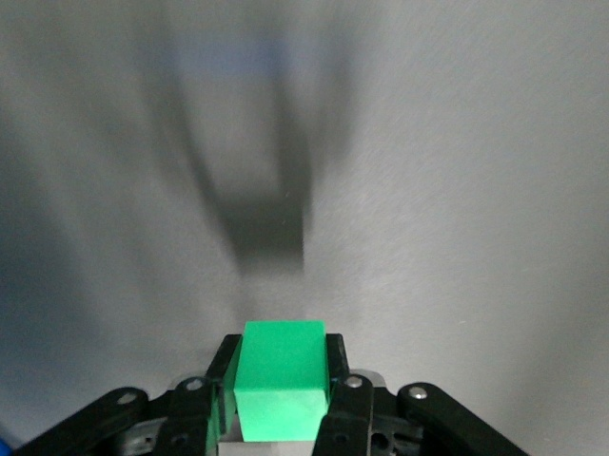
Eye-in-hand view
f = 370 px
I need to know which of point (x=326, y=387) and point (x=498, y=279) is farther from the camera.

point (x=498, y=279)

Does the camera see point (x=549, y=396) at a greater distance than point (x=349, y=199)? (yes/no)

yes

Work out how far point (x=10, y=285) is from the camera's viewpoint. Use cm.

20.9 centimetres

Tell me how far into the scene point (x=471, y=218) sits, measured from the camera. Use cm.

18.5 centimetres

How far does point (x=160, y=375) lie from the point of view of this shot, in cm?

25.7 centimetres

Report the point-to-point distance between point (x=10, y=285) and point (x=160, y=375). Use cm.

10.8 centimetres

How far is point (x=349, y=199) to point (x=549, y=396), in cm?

23.1 centimetres

